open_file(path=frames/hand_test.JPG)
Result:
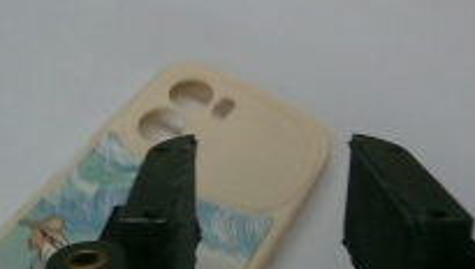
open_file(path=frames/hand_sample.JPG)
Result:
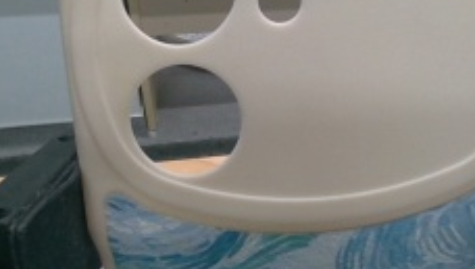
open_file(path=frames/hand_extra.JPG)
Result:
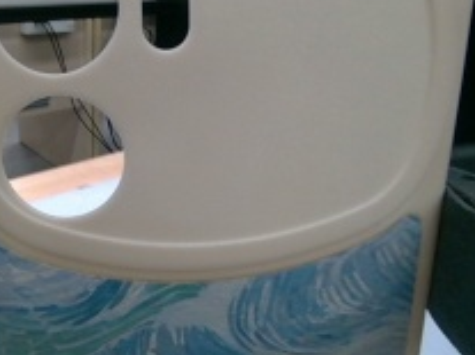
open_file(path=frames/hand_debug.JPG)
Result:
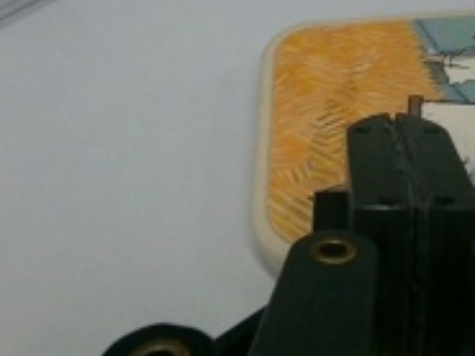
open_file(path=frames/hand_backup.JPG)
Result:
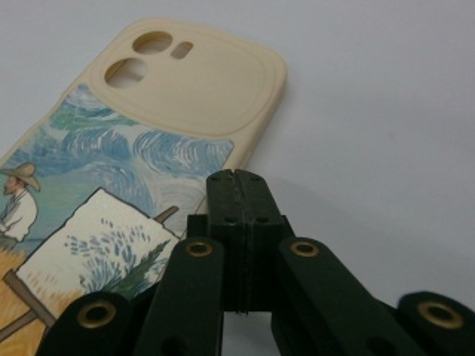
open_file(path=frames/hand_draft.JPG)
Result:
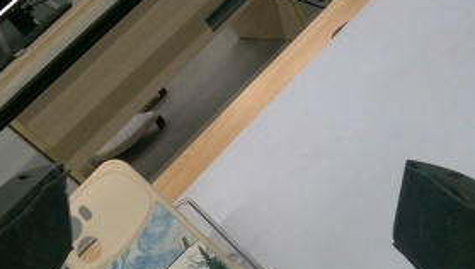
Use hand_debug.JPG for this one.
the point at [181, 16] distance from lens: 0.198 m.
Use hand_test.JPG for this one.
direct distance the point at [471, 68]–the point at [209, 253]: 0.168 m.
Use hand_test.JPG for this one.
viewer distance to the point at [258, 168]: 0.193 m.
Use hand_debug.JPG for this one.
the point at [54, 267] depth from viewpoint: 0.155 m.
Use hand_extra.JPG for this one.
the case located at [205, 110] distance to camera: 0.072 m.
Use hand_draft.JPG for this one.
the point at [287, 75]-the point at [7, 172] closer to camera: The point at [287, 75].
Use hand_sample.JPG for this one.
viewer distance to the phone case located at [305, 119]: 0.073 m.
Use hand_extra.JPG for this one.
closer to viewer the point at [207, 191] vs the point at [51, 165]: The point at [207, 191].
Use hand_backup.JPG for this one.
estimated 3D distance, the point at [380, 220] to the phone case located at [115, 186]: 0.089 m.
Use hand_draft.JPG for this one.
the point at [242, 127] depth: 0.467 m.
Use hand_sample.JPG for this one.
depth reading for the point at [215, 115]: 1.593 m.
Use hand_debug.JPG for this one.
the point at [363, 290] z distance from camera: 0.063 m.
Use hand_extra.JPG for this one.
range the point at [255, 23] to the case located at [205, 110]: 0.014 m.
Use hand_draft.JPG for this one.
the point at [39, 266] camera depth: 0.073 m.
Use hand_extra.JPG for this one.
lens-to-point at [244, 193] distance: 0.077 m.
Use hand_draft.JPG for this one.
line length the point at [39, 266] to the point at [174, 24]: 1.436 m.
